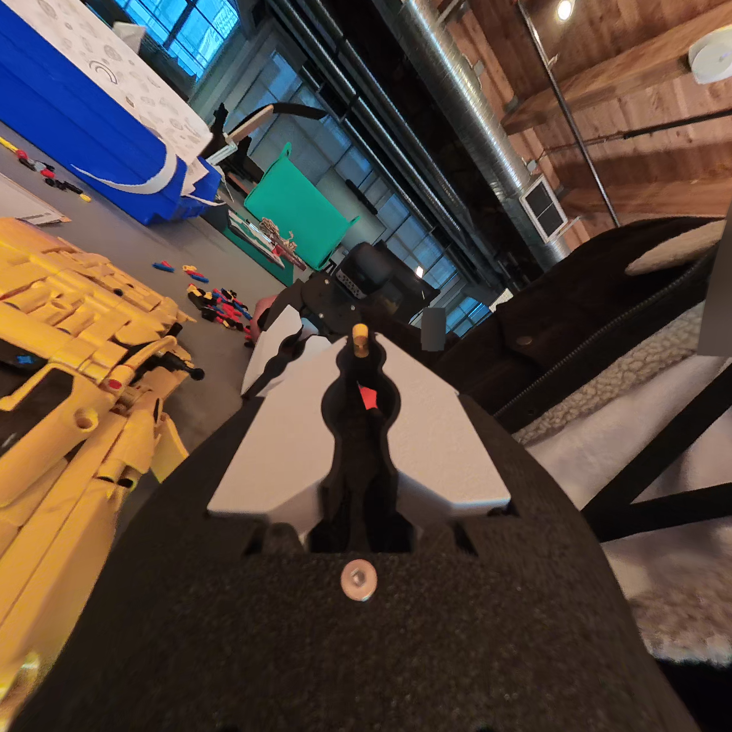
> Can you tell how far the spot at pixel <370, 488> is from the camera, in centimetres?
Maybe 28.5 centimetres.
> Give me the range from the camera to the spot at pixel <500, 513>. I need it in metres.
It's 0.064 metres away.
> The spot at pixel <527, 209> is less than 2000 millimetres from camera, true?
No.
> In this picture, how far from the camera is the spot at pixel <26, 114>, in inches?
Roughly 13.4 inches.
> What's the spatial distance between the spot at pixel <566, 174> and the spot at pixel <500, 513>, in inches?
About 201.6 inches, straight-line.
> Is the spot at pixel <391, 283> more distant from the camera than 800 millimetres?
Yes.
